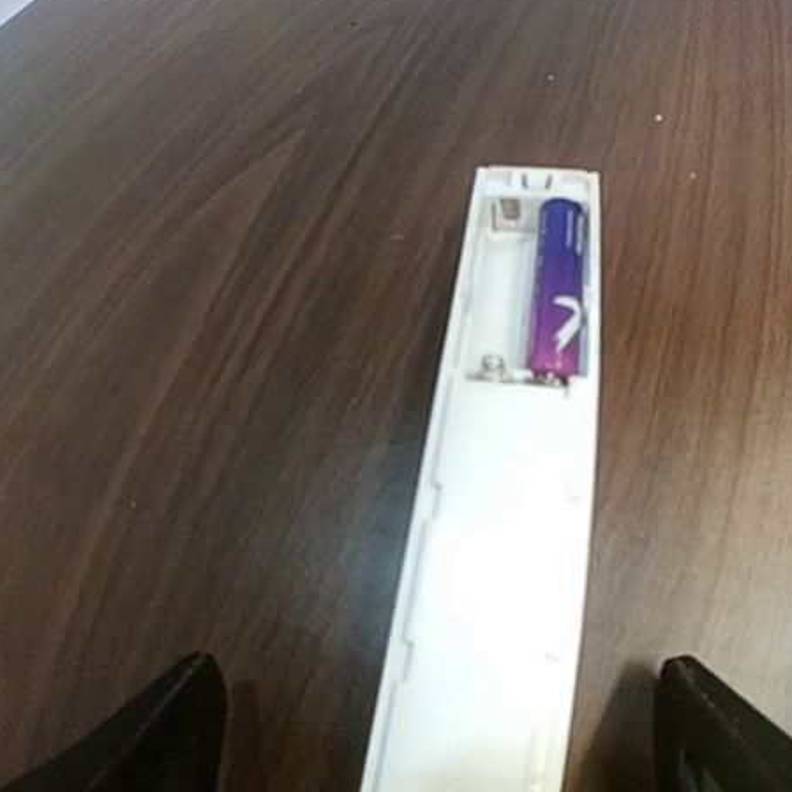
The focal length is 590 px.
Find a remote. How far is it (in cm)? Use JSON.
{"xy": [507, 563], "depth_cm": 8.9}
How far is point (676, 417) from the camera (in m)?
0.122
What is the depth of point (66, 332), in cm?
15.7
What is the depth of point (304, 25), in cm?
23.6
